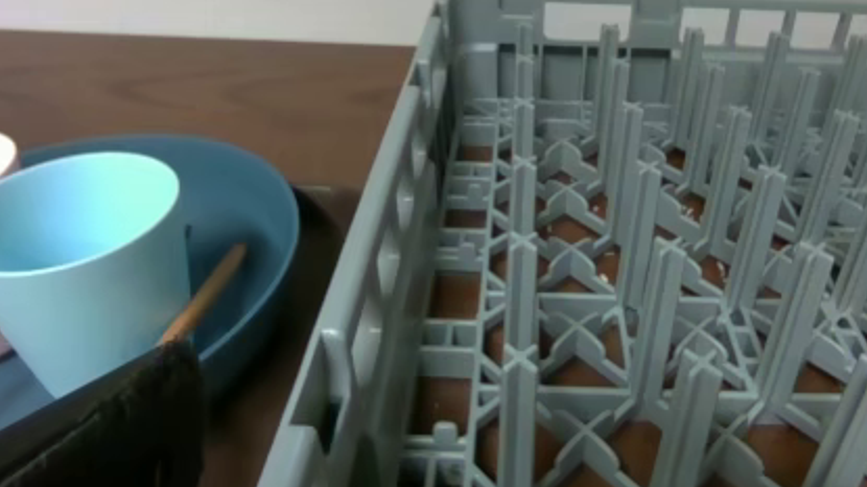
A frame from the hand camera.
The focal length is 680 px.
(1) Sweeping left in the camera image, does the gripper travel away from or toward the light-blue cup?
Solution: toward
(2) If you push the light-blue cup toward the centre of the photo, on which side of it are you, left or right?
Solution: left
